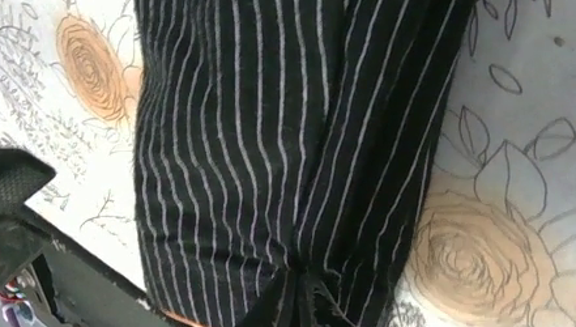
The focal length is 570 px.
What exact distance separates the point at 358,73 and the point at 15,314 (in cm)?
43.8

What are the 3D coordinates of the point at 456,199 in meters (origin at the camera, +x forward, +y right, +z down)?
(0.127, 0.038, 0.008)

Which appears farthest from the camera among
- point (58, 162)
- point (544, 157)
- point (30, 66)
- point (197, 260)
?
point (58, 162)

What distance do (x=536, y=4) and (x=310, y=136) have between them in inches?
2.05

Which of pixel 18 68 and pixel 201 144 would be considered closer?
pixel 201 144

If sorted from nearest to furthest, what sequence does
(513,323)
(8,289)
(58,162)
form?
(513,323)
(58,162)
(8,289)

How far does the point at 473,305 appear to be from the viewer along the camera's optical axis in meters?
0.14

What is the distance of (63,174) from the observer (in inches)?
10.59

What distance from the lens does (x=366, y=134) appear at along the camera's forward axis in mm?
119

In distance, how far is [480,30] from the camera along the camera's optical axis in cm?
10.7

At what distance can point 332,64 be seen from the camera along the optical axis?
0.388 ft

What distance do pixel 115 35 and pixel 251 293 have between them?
96 mm

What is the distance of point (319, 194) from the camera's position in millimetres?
130

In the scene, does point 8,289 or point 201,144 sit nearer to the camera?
point 201,144

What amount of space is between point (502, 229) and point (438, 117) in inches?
1.15

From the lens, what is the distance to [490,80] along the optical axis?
110 millimetres

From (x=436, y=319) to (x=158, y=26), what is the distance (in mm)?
109

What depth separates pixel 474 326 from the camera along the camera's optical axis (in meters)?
0.14

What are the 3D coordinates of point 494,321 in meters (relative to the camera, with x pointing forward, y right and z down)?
(0.135, 0.051, 0.039)

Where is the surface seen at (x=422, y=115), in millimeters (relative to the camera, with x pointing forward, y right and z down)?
(117, 28, -10)

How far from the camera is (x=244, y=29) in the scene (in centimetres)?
12.9

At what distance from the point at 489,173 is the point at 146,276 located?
11.5cm

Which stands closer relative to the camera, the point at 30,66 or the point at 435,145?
the point at 435,145
